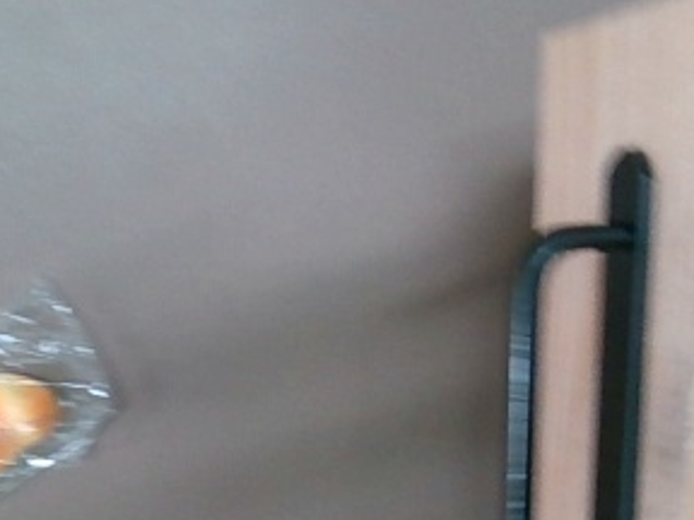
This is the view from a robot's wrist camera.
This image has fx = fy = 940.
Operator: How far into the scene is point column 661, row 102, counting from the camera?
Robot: approx. 23.4 cm
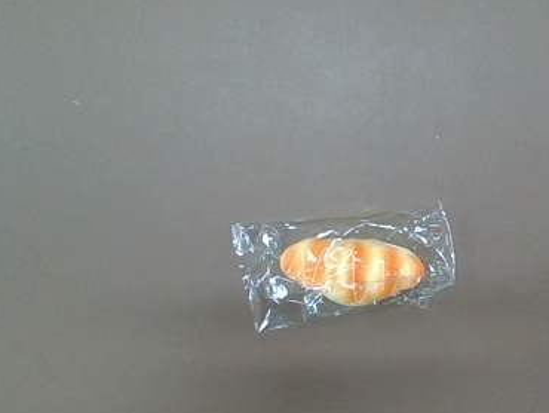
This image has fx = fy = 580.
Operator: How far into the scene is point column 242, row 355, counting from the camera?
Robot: approx. 55.5 cm
